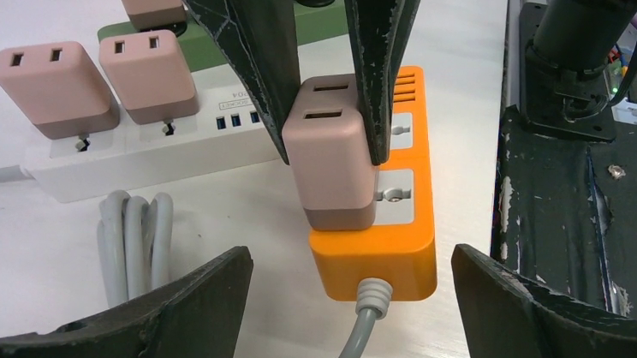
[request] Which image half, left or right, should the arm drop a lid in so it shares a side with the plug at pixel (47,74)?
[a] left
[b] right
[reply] a
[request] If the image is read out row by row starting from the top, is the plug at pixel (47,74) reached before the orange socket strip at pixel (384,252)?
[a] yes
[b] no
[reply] a
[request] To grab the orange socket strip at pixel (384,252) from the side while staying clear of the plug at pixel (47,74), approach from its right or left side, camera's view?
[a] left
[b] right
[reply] b
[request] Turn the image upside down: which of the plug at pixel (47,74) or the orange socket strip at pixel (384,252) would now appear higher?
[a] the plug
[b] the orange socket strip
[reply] b
